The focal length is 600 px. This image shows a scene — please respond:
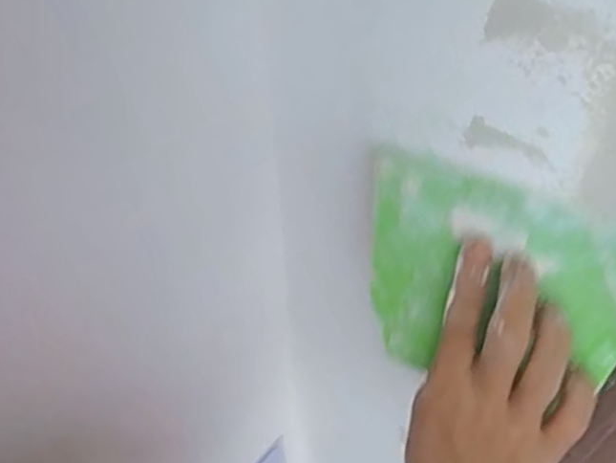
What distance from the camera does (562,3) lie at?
269mm

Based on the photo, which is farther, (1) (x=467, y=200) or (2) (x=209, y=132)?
(2) (x=209, y=132)

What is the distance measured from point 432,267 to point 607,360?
10.9cm

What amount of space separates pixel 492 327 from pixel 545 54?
0.146 metres

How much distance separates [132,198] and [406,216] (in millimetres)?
239

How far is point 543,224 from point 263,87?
0.249 m

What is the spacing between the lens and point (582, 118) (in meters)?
0.302

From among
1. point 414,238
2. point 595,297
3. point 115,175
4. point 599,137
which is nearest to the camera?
point 599,137

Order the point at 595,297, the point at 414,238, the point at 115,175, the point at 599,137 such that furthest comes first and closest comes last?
1. the point at 115,175
2. the point at 414,238
3. the point at 595,297
4. the point at 599,137

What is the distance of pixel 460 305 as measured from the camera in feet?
1.193

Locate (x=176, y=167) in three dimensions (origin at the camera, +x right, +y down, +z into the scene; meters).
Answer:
(-0.112, -0.054, 0.505)

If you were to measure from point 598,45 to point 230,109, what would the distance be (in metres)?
0.293

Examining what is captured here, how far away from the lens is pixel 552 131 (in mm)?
317

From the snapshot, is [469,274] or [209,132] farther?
[209,132]

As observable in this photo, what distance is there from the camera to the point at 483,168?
35.7cm

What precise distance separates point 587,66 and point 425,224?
0.137 meters

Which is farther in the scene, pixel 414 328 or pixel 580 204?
pixel 414 328

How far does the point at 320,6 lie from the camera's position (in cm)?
45.1

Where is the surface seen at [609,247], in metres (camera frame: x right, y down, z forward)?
(0.161, 0.008, 0.330)

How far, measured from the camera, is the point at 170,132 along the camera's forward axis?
0.480m

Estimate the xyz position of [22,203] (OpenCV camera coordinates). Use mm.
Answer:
(-217, -21, 448)

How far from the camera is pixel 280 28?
1.479ft

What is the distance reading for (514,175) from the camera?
34.7cm
